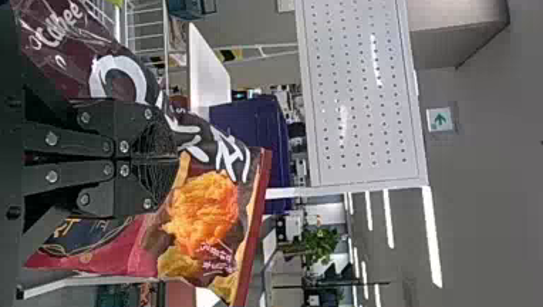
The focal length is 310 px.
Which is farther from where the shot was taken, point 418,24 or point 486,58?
point 486,58

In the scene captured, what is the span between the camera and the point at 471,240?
285.6cm

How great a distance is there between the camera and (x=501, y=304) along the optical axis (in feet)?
8.107

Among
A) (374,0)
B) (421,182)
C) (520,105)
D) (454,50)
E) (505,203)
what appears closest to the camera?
(421,182)

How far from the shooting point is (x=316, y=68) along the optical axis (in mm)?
546

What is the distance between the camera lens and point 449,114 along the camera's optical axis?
2.998 metres

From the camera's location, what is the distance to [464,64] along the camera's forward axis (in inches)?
108.33

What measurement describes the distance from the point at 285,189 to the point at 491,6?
2.473 metres

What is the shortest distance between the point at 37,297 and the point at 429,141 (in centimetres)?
329.2

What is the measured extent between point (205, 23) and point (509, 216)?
9.160 feet

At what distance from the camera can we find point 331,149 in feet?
1.714

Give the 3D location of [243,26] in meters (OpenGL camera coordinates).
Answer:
(-0.214, 0.988, -2.408)

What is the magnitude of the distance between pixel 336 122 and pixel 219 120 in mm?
999

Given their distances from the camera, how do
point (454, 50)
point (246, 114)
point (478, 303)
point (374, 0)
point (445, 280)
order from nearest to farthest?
1. point (374, 0)
2. point (246, 114)
3. point (454, 50)
4. point (478, 303)
5. point (445, 280)

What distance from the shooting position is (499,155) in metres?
2.316

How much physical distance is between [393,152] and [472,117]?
8.836ft

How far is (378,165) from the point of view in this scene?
511 millimetres

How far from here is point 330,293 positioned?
769.7 cm

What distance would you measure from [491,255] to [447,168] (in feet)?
3.126

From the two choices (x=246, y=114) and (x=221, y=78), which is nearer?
(x=246, y=114)

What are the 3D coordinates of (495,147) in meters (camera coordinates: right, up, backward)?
(1.770, 0.051, -2.363)

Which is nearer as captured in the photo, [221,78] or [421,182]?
[421,182]

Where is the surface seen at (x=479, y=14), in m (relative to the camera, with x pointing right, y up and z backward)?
(1.466, 0.977, -2.114)
